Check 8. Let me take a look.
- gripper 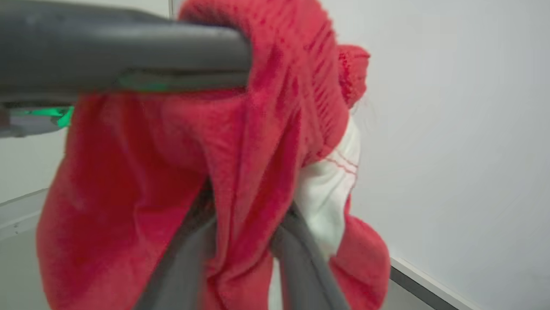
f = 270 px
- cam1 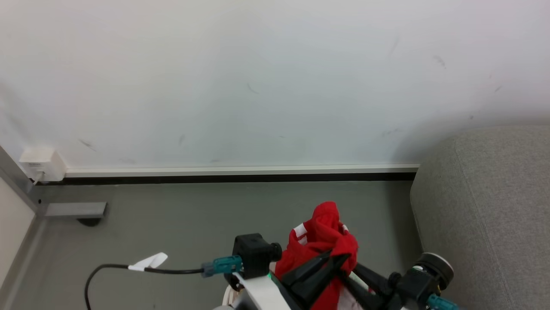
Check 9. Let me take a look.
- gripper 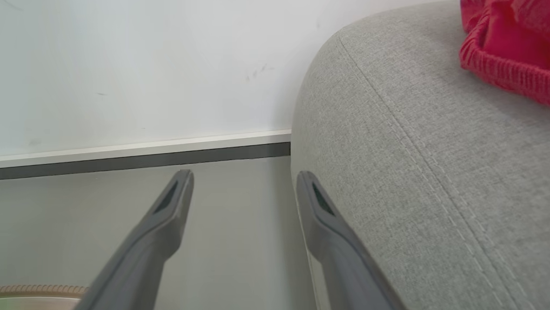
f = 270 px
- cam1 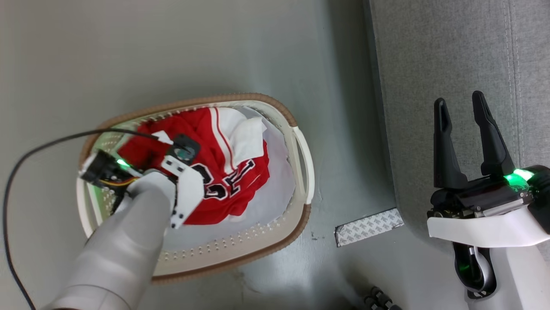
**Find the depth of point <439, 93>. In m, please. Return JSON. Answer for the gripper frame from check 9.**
{"result_m": 0.174}

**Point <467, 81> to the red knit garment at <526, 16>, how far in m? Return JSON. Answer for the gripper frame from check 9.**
{"result_m": 0.044}

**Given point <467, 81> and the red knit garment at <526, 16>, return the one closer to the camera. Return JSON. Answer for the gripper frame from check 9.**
{"result": "red knit garment at <526, 16>"}

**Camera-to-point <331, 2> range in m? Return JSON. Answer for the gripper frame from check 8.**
{"result_m": 0.575}

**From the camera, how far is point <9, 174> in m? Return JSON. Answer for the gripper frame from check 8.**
{"result_m": 0.596}

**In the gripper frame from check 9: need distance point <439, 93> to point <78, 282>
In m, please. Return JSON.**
{"result_m": 0.531}

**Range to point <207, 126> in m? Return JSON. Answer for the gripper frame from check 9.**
{"result_m": 0.537}

